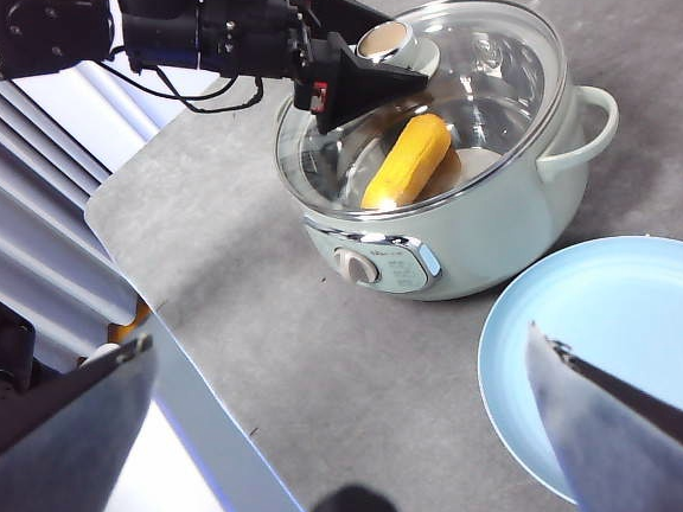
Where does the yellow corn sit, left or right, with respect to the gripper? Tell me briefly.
Right, that's it.
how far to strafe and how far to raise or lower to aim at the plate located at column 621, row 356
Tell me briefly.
193 mm to the right and 135 mm down.
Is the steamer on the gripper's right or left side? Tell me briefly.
Right.
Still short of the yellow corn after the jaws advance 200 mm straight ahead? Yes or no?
yes
